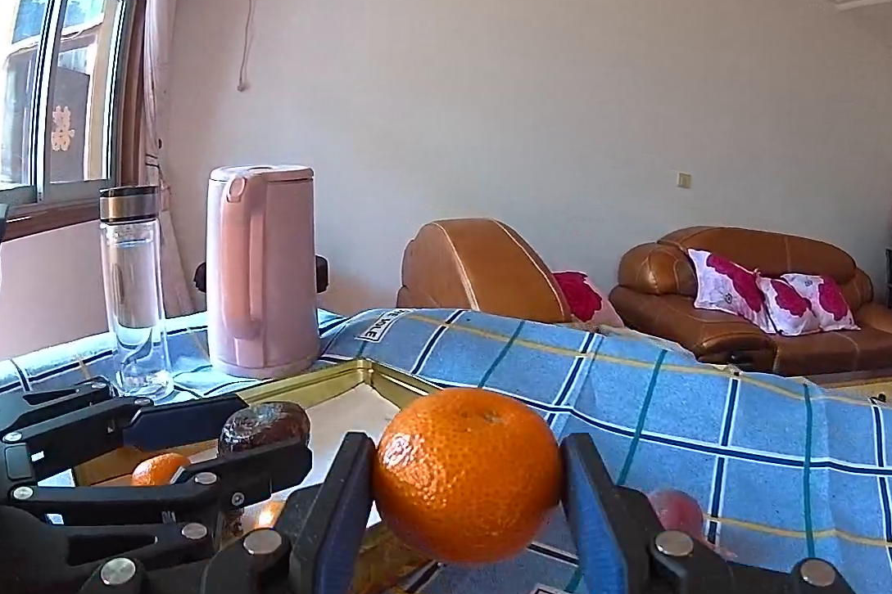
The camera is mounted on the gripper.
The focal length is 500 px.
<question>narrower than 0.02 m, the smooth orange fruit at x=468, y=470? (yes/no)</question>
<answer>no</answer>
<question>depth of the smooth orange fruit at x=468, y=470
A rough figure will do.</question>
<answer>roughly 10 cm</answer>
